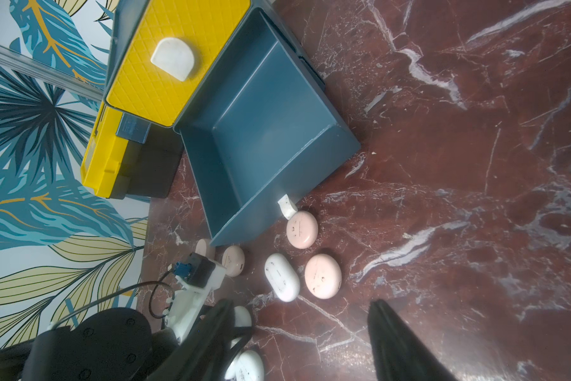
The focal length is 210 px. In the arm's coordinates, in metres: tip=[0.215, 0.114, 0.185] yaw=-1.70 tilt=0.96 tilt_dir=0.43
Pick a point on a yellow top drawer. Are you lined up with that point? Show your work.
Yellow top drawer: pixel (147, 93)
Going straight down, the gripper lands at: (399, 281)
Gap right in the image ≈ -0.206 m
Gap up in the image ≈ 0.192 m
Image right, in the arm's axes = (cos(yaw), sin(yaw)) = (cos(-1.70), sin(-1.70)) = (-0.129, -0.992)
Image up, in the arm's axes = (-sin(yaw), cos(yaw)) = (0.992, -0.129)
Move = gap right × image right + gap up × image up = -0.206 × (-0.129, -0.992) + 0.192 × (0.992, -0.129) = (0.217, 0.180) m
New position = tip + move = (0.215, 0.114) + (0.217, 0.180) = (0.432, 0.294) m
Distance to move = √(0.217² + 0.180²) = 0.282 m
Lined up (within 0.02 m)? 0.282 ≥ 0.02, so no
